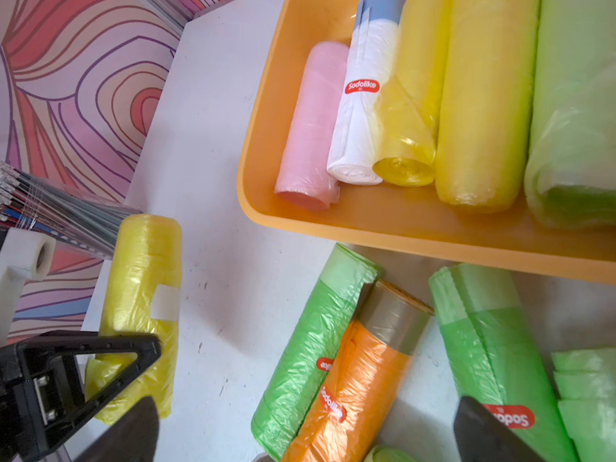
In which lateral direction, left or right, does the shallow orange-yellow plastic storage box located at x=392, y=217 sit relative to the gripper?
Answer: Right for the shallow orange-yellow plastic storage box located at x=392, y=217.
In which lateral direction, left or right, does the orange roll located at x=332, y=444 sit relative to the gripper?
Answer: Right for the orange roll located at x=332, y=444.
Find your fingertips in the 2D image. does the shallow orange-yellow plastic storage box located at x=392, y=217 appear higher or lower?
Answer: The shallow orange-yellow plastic storage box located at x=392, y=217 is higher in the 2D image.
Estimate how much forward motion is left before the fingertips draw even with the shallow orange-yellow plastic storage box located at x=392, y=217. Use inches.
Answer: About 6.8 in along the axis.
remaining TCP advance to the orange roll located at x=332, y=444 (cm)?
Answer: Around 6.4 cm forward.
